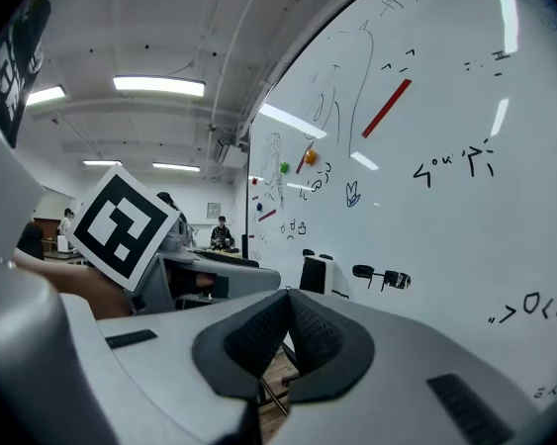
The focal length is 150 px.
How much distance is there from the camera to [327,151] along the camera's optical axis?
24.5 cm

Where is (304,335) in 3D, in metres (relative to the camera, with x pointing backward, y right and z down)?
(-0.083, 0.016, 0.074)

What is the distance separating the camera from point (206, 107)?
6.994 feet

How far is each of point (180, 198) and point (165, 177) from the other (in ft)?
2.757

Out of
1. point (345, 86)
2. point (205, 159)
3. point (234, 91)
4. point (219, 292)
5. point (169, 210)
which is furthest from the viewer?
point (205, 159)

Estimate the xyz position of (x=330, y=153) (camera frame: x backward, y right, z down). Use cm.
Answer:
(-23.9, 9.2, -12.2)

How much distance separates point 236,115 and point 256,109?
100.9 centimetres

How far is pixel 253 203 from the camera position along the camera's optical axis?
0.579 metres

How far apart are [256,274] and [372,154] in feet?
0.687

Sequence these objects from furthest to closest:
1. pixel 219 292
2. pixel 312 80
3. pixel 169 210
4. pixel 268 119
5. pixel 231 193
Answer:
pixel 231 193
pixel 268 119
pixel 312 80
pixel 219 292
pixel 169 210

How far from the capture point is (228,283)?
0.401 feet

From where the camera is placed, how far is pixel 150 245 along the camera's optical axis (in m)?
0.083

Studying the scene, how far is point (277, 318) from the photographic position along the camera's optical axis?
0.091 meters

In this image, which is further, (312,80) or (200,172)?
(200,172)

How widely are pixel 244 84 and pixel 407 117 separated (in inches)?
106.07

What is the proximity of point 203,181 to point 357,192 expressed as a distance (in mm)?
5124

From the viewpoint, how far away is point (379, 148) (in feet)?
0.529

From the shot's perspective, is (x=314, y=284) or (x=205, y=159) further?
(x=205, y=159)

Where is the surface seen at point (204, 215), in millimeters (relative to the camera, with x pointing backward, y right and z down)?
(-4443, -2324, -221)

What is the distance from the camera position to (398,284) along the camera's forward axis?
13.9 centimetres

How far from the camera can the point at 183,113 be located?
2186 mm

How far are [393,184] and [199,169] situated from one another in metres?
4.765

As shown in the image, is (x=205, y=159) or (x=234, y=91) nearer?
(x=234, y=91)
